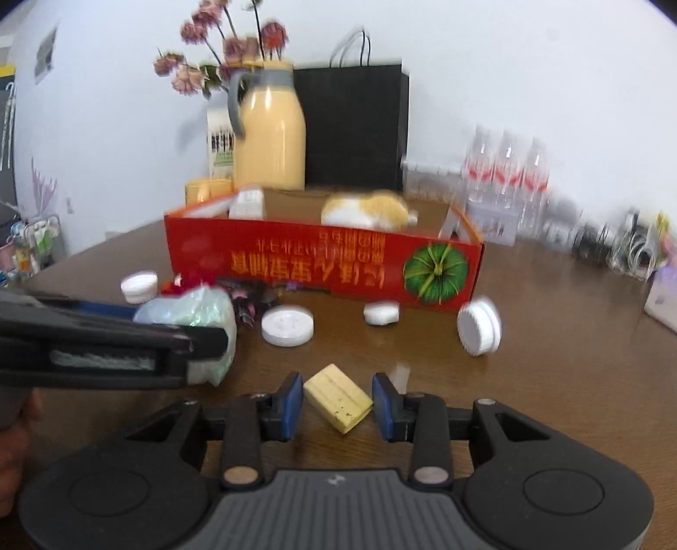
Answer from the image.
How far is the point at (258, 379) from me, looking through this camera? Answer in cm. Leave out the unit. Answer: 19.8
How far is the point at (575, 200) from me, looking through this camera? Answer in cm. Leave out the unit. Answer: 53.9
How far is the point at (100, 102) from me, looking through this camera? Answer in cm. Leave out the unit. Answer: 93.9
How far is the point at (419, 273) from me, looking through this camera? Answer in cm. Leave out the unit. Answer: 28.3
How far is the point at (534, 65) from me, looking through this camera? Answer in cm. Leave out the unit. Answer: 50.7
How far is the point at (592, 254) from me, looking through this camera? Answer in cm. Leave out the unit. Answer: 53.4
